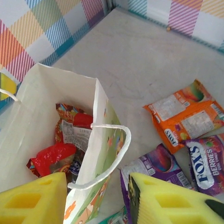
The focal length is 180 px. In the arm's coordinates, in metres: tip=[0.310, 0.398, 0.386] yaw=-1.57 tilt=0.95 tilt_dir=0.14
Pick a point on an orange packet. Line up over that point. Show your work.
Orange packet: at (187, 114)
Where the gripper would land: (128, 201)
Gap right in the picture ~ 0.157 m
Gap up in the picture ~ 0.181 m
Picture right, in the arm's axes = (cos(yaw), sin(yaw)) = (cos(-1.57), sin(-1.57)) = (0.001, -1.000)
Picture up, in the arm's axes = (-sin(yaw), cos(yaw)) = (1.000, 0.001)
Move = gap right * picture right + gap up * picture up = 0.157 * (0.001, -1.000) + 0.181 * (1.000, 0.001) = (0.181, -0.157) m
Goal = tip + move = (0.310, 0.398) + (0.181, -0.157) = (0.491, 0.241) m
Length of the move = sqrt(0.181**2 + (-0.157)**2) = 0.240 m
Lined up before moving (within 0.02 m)? 0.240 >= 0.02, so no
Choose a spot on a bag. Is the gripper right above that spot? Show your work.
Bag: at (3, 144)
Where the gripper would land: (128, 201)
Gap right in the picture ~ -0.158 m
Gap up in the picture ~ 0.067 m
Picture right, in the arm's axes = (cos(yaw), sin(yaw)) = (cos(-1.57), sin(-1.57)) = (0.001, -1.000)
Picture up, in the arm's axes = (-sin(yaw), cos(yaw)) = (1.000, 0.001)
Move = gap right * picture right + gap up * picture up = -0.158 * (0.001, -1.000) + 0.067 * (1.000, 0.001) = (0.067, 0.158) m
Goal = tip + move = (0.310, 0.398) + (0.067, 0.158) = (0.377, 0.556) m
Length of the move = sqrt(0.067**2 + 0.158**2) = 0.172 m
Lined up (within 0.02 m)? 0.172 >= 0.02, so no
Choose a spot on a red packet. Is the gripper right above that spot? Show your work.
Red packet: at (54, 156)
Where the gripper would land: (128, 201)
Gap right in the picture ~ -0.126 m
Gap up in the picture ~ 0.075 m
Picture right, in the arm's axes = (cos(yaw), sin(yaw)) = (cos(-1.57), sin(-1.57)) = (0.001, -1.000)
Picture up, in the arm's axes = (-sin(yaw), cos(yaw)) = (1.000, 0.001)
Move = gap right * picture right + gap up * picture up = -0.126 * (0.001, -1.000) + 0.075 * (1.000, 0.001) = (0.075, 0.126) m
Goal = tip + move = (0.310, 0.398) + (0.075, 0.126) = (0.385, 0.524) m
Length of the move = sqrt(0.075**2 + 0.126**2) = 0.147 m
Lined up (within 0.02 m)? 0.147 >= 0.02, so no
